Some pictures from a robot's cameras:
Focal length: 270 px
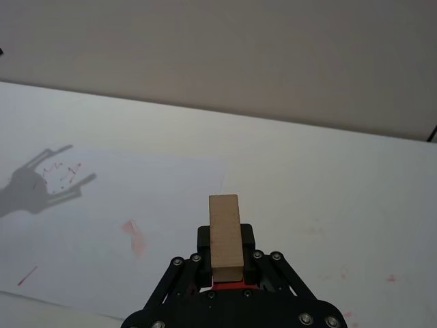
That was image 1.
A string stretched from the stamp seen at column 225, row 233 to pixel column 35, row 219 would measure 10 in.
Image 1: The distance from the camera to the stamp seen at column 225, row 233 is 6 in.
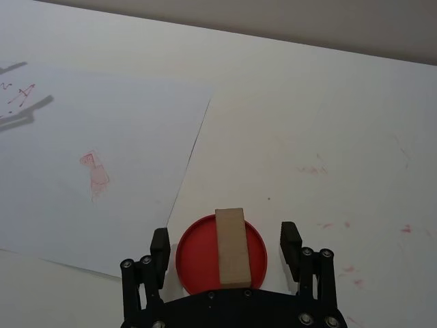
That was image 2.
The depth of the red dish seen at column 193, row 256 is 7 in.
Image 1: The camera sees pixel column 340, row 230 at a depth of 11 in.
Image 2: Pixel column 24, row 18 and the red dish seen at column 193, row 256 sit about 16 in from each other.
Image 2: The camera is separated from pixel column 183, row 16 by 14 in.
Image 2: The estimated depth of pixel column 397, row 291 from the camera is 7 in.
